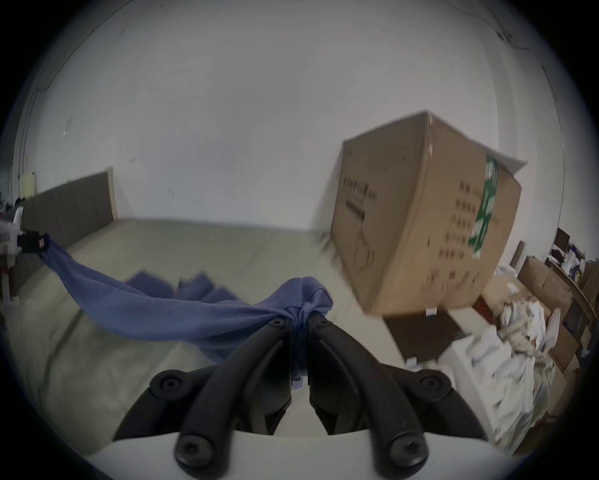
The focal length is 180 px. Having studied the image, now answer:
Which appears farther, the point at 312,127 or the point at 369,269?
the point at 312,127

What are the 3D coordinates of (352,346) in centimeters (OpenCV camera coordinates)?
(2.4, 4.7, 6.8)

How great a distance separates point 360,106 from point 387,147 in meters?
0.539

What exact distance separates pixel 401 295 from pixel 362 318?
11.7 cm

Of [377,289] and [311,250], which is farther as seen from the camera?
[311,250]

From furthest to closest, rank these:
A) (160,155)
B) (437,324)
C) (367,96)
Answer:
1. (160,155)
2. (367,96)
3. (437,324)

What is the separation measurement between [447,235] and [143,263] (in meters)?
0.911

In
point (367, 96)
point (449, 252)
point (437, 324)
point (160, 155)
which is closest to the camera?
point (449, 252)

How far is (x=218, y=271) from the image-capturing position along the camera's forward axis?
51.5 cm

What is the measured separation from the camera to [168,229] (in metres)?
0.752

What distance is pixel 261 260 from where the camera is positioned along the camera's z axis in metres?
0.611

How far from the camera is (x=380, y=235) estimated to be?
41.6 cm

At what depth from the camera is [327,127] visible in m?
0.745

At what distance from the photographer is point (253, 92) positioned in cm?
65.1

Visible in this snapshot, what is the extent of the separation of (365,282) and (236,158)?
0.794 metres

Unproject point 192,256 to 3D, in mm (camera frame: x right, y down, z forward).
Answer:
(-388, 58, 571)

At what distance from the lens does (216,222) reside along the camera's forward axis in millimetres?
909

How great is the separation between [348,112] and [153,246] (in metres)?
1.087

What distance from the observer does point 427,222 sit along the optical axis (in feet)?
1.008

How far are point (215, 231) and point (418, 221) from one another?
0.812 meters

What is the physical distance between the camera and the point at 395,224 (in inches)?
13.85

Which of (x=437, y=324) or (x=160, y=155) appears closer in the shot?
(x=437, y=324)

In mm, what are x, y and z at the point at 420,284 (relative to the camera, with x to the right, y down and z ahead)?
(306, 113, 374)
